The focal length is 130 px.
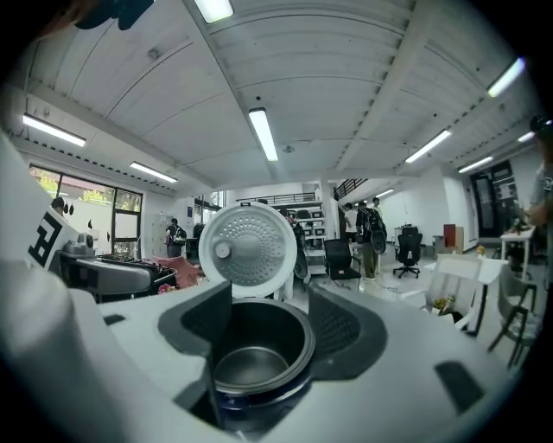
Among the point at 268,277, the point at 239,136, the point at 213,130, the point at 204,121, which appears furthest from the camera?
the point at 239,136

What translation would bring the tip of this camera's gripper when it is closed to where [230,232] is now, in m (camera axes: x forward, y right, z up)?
(0.249, -0.100, 0.022)

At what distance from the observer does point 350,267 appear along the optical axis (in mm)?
2046

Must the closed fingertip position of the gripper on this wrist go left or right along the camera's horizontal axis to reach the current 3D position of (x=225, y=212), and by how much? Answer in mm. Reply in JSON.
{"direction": "left", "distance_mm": 113}

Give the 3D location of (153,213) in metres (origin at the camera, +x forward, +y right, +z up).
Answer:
(3.417, -3.729, 0.260)

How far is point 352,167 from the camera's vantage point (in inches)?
124.24

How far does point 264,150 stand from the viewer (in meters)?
2.011

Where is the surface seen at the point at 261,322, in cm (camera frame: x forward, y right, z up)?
(27.2, -1.8, -24.6)

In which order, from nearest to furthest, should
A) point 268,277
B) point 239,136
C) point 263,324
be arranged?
point 263,324 → point 268,277 → point 239,136

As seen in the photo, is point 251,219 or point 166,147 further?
point 166,147

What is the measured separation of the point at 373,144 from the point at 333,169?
1.374 meters

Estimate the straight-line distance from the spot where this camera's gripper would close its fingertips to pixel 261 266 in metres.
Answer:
0.250

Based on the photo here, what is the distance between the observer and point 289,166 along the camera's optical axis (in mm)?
3277

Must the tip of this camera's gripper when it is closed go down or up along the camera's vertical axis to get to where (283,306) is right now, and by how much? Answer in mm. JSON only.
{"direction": "down", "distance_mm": 146}

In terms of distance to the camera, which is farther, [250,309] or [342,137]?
[342,137]

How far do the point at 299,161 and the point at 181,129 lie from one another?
2594 millimetres

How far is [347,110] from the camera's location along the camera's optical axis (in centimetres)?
144.1

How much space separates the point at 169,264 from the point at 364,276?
3751 mm

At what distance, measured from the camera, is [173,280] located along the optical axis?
0.996 metres

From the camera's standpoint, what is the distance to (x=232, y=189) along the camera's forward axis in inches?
158.77

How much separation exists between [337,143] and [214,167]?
2.887m

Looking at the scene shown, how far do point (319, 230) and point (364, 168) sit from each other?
7.783 ft

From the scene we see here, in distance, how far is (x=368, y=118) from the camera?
145.3cm

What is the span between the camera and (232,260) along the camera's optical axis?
0.344 meters

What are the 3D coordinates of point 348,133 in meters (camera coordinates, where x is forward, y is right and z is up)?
(1.957, 1.501, 1.645)

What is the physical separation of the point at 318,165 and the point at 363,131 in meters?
1.566
